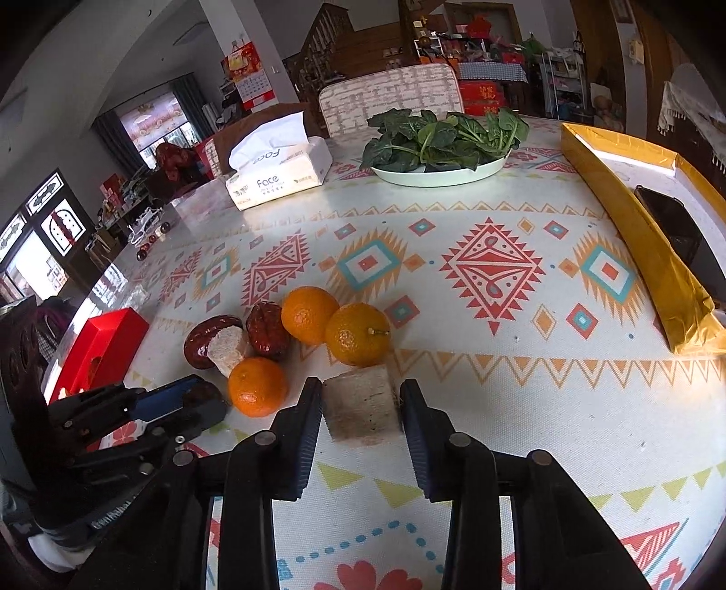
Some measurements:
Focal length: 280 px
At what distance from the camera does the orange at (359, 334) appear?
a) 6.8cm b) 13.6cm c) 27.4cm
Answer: b
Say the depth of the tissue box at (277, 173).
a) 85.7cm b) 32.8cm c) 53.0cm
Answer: b
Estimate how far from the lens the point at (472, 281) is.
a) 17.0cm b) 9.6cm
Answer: a
